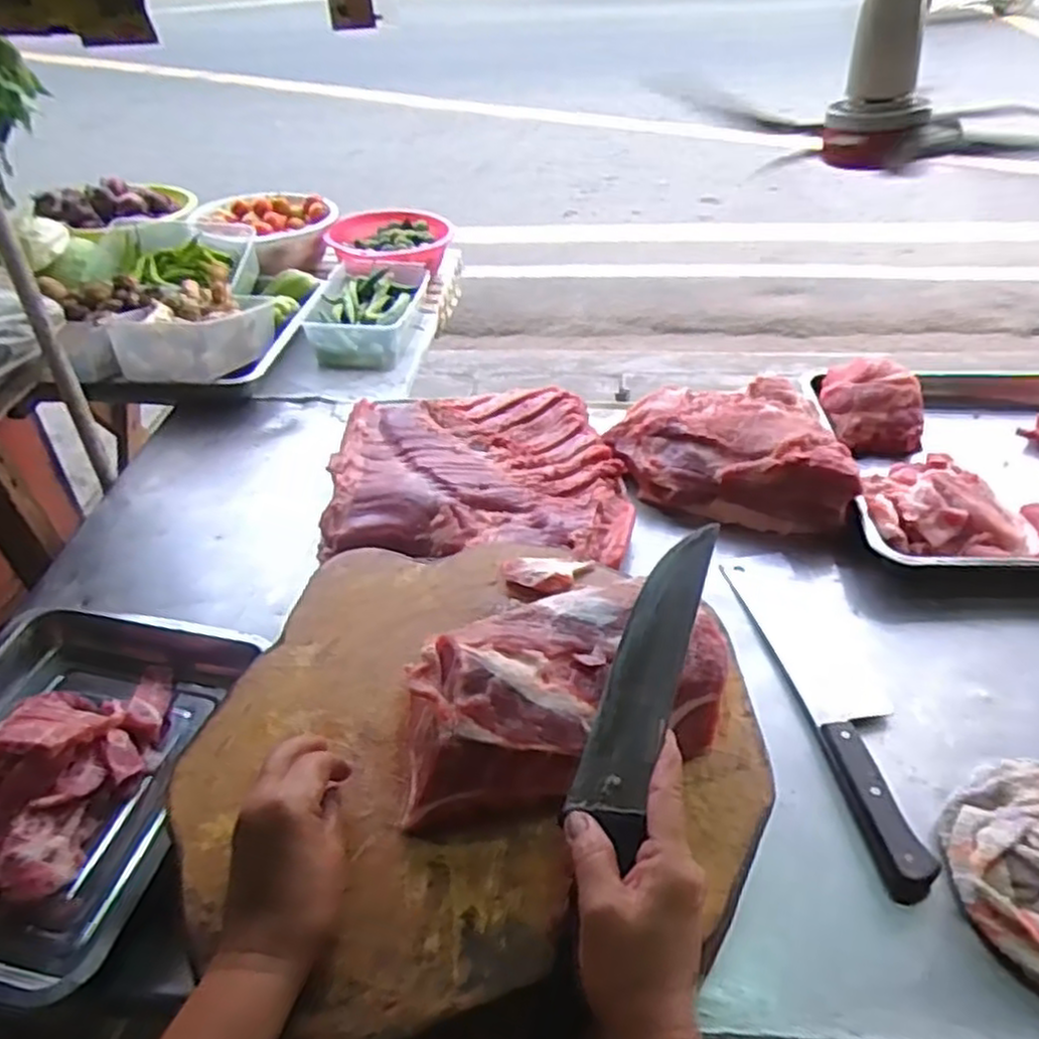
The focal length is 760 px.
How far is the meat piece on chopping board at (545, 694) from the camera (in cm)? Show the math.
Edges: (406, 750), (726, 642)
Real span ≈ 23.6 cm
Span in the image = √((726 - 406)² + (750 - 642)²) = 338 px
Depth = focal length × real span / span in the image = 760 × 23.6 / 338 = 53.1 cm
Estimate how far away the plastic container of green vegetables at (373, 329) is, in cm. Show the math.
Edges: (305, 318), (418, 318)
Real span ≈ 18.2 cm
Span in the image = 418 - 305 = 113 px
Depth = focal length × real span / span in the image = 760 × 18.2 / 113 = 122.4 cm
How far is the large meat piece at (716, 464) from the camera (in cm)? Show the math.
Edges: (614, 451), (850, 451)
Real span ≈ 28.5 cm
Span in the image = 850 - 614 = 236 px
Depth = focal length × real span / span in the image = 760 × 28.5 / 236 = 91.8 cm
